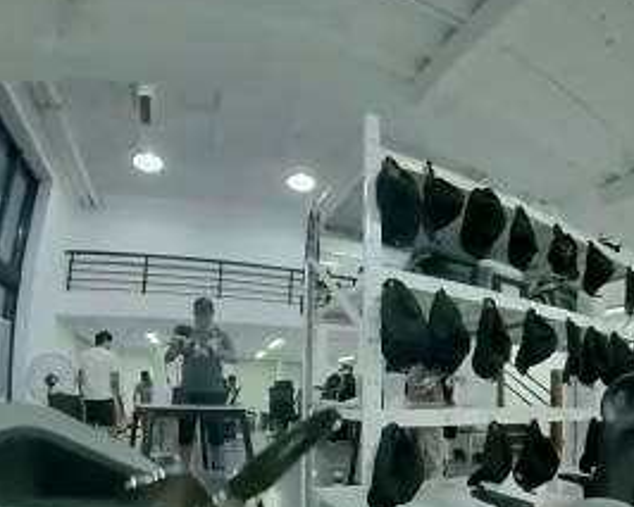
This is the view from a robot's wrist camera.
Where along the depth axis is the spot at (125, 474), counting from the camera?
0.14 m or so.
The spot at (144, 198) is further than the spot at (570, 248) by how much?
I'd say 5.80 m.
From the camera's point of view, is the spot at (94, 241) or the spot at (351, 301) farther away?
It would be the spot at (94, 241).
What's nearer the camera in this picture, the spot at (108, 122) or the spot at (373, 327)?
the spot at (373, 327)
